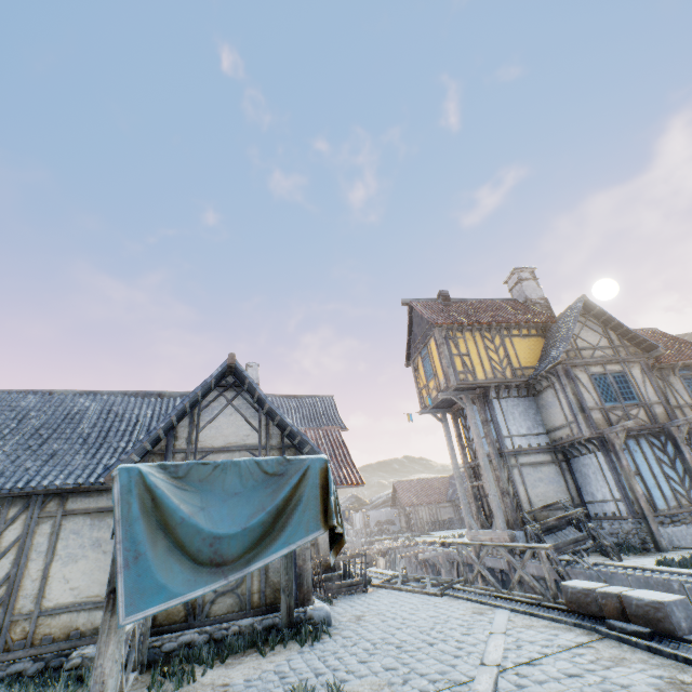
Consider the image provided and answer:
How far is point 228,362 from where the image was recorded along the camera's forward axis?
30.6 ft

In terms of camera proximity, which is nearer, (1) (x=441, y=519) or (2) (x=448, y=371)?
(2) (x=448, y=371)

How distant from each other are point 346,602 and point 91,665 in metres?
6.03

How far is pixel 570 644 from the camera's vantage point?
524 centimetres

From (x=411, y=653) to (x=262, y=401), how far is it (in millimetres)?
6211

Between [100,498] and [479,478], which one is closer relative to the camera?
[100,498]

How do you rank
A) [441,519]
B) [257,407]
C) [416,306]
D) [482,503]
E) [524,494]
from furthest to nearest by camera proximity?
[441,519], [416,306], [482,503], [524,494], [257,407]

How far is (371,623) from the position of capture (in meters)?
7.54

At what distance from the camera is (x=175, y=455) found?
868 cm

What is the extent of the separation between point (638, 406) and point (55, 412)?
2052 centimetres

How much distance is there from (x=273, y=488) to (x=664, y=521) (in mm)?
14755

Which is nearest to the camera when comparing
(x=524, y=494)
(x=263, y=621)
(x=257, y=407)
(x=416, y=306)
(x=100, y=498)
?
(x=263, y=621)

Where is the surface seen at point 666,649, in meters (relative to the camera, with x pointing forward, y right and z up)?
(4.55, 4.21, -3.99)

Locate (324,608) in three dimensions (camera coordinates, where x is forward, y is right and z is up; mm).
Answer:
(7805, -476, -5914)

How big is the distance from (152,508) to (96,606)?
453 centimetres

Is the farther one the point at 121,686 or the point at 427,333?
the point at 427,333

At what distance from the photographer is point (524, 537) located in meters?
13.3

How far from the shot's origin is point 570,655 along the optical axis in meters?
4.92

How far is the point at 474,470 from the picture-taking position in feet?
56.9

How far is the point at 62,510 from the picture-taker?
25.0 feet

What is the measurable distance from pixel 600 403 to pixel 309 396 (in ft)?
52.9

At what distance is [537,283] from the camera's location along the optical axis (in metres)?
20.9

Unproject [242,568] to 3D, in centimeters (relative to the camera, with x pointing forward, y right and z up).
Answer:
(486, -145, -312)
